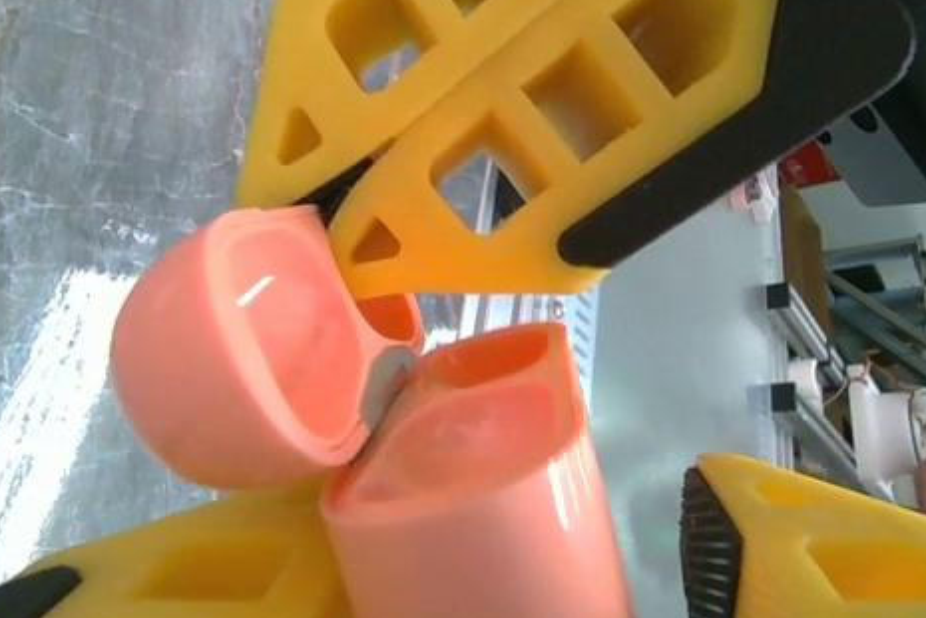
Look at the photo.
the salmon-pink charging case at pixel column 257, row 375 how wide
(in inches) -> 0.9
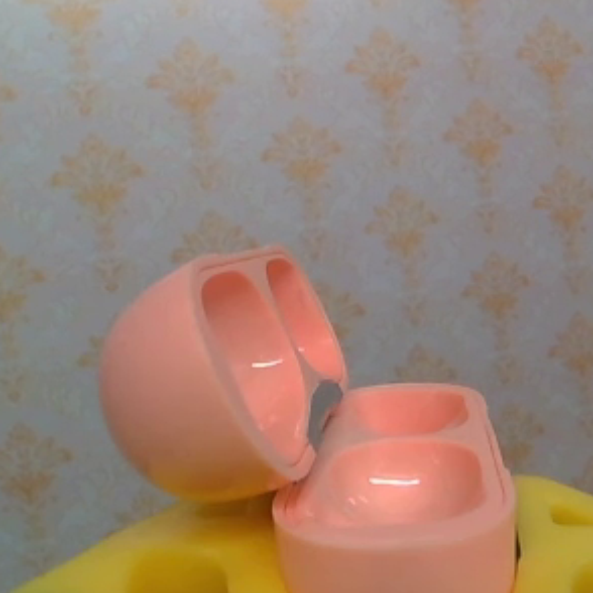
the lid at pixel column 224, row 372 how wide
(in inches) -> 0.9
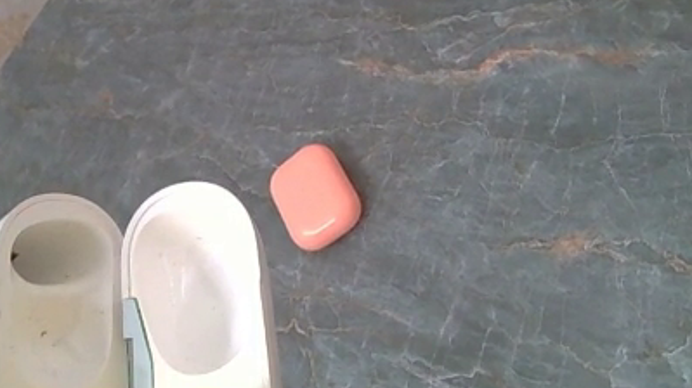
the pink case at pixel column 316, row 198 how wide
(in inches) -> 1.7
